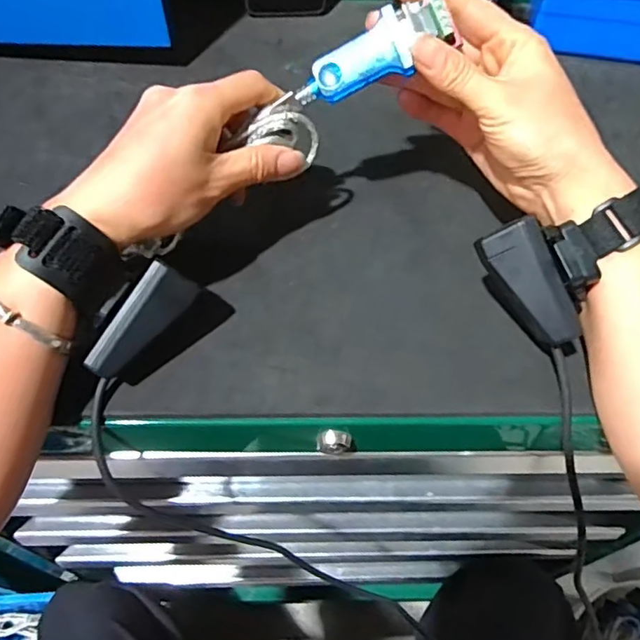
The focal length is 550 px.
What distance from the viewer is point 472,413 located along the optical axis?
0.31 meters

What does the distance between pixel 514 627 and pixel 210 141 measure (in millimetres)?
552

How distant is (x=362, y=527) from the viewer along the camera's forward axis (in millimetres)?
524

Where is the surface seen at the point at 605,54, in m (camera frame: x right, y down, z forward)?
(0.262, -0.240, 0.512)

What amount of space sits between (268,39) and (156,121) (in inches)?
11.72

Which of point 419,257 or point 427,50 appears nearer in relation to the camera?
point 427,50

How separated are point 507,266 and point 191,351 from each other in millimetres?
184

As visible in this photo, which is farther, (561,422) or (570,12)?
(570,12)

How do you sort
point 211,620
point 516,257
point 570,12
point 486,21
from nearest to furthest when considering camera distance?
point 516,257, point 486,21, point 570,12, point 211,620

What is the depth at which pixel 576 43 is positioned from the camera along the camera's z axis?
0.51 m

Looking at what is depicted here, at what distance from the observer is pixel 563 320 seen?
11.37 inches

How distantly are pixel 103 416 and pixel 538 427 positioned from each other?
0.807 ft

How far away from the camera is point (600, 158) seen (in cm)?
29.4

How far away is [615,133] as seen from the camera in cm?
44.3

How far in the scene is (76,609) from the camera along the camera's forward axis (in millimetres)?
603

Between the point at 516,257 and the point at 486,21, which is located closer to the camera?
the point at 516,257

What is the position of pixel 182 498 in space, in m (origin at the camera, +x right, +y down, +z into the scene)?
(-0.114, 0.152, 0.452)

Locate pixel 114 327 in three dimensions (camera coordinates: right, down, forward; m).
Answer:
(-0.106, 0.005, 0.288)

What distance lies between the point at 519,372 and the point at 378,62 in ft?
0.65

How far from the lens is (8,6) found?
618 mm

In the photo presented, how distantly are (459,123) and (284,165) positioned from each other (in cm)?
11.9

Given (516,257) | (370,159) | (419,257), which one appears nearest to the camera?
(516,257)

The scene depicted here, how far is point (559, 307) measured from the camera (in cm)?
28.8
